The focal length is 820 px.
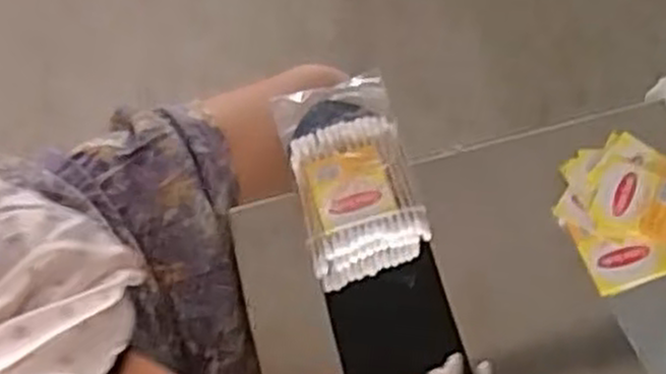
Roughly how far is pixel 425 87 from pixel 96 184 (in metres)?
0.789

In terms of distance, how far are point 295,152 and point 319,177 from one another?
0.021 meters

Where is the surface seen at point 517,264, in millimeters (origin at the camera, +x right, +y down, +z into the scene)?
(97, 41, 428)

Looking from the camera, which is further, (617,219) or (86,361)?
(617,219)

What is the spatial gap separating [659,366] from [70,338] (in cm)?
26.9

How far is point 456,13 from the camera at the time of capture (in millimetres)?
1168

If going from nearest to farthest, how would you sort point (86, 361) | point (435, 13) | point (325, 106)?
point (86, 361), point (325, 106), point (435, 13)

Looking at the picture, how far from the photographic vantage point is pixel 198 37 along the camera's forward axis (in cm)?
126.2

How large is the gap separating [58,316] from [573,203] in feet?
0.875

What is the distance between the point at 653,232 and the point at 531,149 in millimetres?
78

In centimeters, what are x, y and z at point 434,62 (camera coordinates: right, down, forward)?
(14.6, -17.9, 117.0)

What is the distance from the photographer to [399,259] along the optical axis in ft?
1.391

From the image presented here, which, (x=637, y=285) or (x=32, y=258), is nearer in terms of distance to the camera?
(x=32, y=258)

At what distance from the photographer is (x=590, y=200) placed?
0.432 metres

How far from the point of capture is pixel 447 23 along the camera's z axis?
46.22 inches

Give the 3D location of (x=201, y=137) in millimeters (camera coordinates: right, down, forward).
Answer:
(-75, -28, 471)

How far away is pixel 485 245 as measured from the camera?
0.434m

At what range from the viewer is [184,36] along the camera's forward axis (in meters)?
1.270

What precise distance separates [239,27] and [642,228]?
911 millimetres

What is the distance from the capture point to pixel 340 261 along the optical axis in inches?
16.63

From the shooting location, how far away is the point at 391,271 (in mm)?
423

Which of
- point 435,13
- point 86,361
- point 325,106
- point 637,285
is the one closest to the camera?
point 86,361

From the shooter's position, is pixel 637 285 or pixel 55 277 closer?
pixel 55 277
